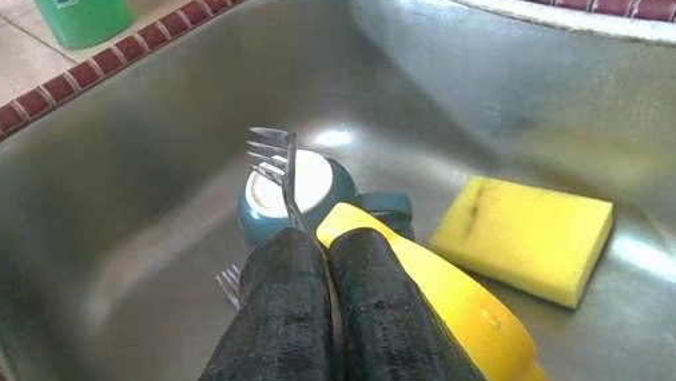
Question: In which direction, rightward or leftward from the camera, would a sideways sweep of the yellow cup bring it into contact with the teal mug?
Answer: Leftward.

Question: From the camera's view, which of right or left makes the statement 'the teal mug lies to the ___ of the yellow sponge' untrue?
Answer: Right.

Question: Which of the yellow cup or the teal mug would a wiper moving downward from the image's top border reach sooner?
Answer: The teal mug.

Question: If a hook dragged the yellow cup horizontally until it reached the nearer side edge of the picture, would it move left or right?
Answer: Right.

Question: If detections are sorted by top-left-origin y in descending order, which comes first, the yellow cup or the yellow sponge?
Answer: The yellow cup.

